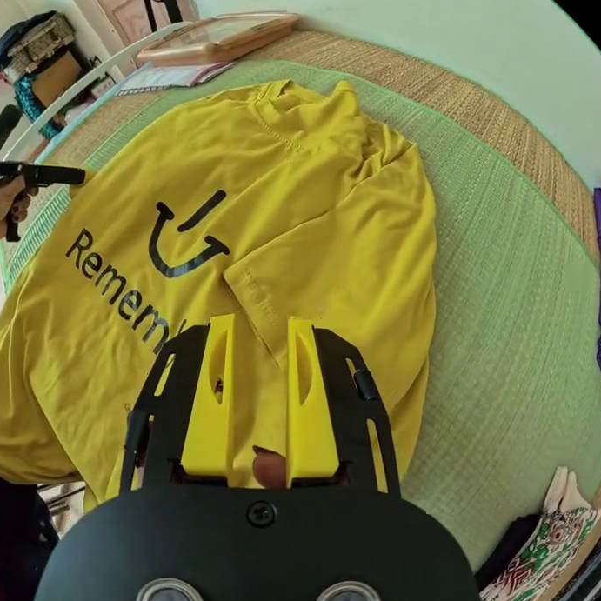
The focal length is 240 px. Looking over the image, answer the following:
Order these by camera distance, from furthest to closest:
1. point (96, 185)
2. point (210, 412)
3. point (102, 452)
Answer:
point (96, 185)
point (102, 452)
point (210, 412)

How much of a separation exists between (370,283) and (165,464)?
0.203 m

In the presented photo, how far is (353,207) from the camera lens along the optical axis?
9.45 inches

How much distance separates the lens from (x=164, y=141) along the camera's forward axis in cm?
29.3

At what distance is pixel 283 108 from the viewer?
0.297 metres

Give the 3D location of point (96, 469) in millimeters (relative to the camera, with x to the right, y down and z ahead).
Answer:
(-203, 170, 150)

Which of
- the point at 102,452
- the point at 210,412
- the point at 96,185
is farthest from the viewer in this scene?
the point at 96,185

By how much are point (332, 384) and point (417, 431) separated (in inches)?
5.77

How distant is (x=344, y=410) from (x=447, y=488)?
199mm

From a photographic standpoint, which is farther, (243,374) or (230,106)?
(230,106)

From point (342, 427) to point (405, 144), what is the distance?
1.070ft

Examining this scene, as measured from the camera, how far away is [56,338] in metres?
0.194

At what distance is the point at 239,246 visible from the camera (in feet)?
0.759

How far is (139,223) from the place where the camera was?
9.72 inches

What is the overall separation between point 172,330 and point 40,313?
222 mm

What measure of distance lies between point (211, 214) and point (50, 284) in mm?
249

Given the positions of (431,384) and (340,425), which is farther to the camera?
(431,384)

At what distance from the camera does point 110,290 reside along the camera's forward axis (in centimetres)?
21.9

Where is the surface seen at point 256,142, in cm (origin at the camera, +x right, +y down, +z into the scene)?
(-4.9, -20.6, 27.8)

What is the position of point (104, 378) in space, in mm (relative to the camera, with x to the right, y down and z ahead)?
(-197, 77, 186)

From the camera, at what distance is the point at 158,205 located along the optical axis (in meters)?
0.253

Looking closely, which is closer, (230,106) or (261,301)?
(261,301)

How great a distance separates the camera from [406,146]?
0.263 meters
